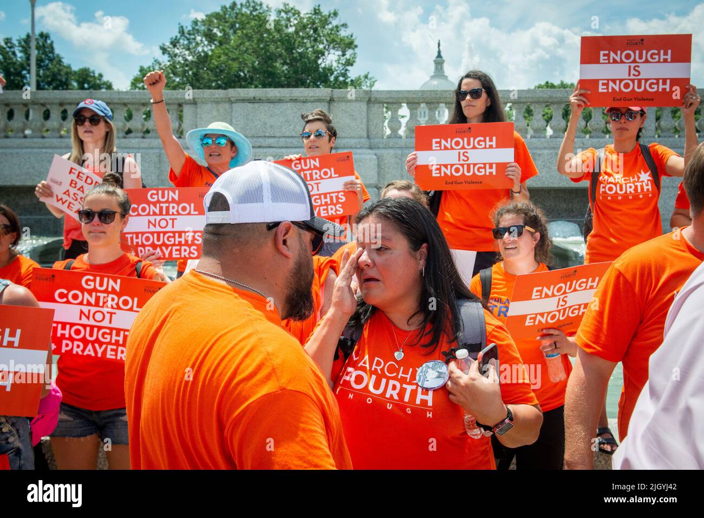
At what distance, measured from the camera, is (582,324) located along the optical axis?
9.39 ft

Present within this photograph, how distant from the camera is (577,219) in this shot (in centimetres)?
1402

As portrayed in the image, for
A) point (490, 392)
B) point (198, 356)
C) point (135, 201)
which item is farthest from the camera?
point (135, 201)

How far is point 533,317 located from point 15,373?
2.80 metres

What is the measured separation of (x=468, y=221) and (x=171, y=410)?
4190 mm

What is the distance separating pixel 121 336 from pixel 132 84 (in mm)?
58402

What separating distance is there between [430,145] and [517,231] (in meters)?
1.66

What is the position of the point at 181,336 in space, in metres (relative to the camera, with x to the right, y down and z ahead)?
(-0.45, 0.21, 1.67)

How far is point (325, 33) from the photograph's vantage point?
4981 cm

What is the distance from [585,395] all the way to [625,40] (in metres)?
3.88

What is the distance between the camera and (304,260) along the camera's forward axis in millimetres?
1967

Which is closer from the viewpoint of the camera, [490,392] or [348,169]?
[490,392]

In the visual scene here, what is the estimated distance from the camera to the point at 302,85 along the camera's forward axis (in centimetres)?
5047

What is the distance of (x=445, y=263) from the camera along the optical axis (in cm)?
292

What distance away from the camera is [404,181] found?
4.66m

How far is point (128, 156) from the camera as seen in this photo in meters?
5.57

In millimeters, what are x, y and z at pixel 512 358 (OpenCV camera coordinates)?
(672, 418, 2643)

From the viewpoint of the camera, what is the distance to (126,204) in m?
4.52

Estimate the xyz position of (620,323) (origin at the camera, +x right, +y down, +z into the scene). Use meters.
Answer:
(1.15, 0.28, 2.71)

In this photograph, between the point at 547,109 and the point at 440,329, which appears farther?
the point at 547,109

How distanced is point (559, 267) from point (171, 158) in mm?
6641

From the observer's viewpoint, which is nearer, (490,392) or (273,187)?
(273,187)

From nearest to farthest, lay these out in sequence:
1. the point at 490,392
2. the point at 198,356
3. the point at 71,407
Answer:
the point at 198,356, the point at 490,392, the point at 71,407
